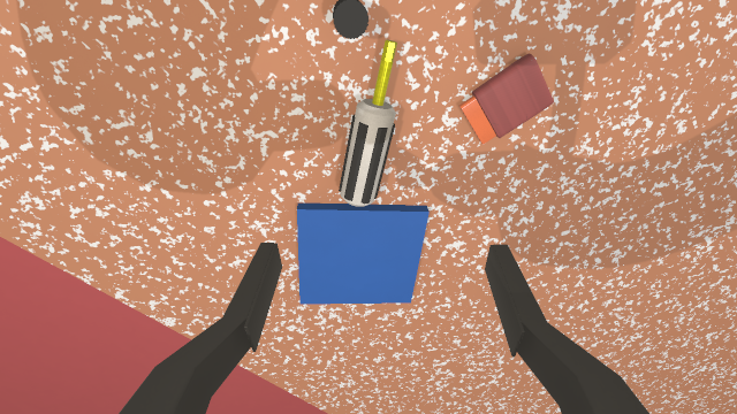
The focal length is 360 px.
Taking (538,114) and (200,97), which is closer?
(200,97)

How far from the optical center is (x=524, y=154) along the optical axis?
0.252 metres

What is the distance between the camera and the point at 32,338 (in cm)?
151.2

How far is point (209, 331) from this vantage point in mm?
90

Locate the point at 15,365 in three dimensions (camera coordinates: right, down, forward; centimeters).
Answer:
(-154.3, 69.2, 158.9)

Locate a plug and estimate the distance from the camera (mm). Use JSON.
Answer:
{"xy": [507, 99], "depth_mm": 219}

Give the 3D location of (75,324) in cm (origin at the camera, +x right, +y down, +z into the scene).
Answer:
(-120.1, 48.4, 149.0)

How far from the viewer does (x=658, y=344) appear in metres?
0.392

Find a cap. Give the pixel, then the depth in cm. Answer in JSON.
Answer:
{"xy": [350, 18], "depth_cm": 17.0}

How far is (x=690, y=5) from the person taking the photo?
0.683 feet

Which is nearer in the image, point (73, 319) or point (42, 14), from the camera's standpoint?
point (42, 14)

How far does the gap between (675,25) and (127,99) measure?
0.323 metres

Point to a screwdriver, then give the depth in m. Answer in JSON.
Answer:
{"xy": [370, 139], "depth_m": 0.210}

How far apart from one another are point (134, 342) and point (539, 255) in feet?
5.919

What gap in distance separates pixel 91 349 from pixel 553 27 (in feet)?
6.639

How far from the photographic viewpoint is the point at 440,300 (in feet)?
1.065

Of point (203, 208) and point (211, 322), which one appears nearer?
point (203, 208)

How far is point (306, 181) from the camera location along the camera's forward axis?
0.814 ft

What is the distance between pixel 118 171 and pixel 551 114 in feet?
0.926

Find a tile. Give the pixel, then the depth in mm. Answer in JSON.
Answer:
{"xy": [359, 252], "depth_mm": 275}

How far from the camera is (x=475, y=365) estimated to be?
0.383 m
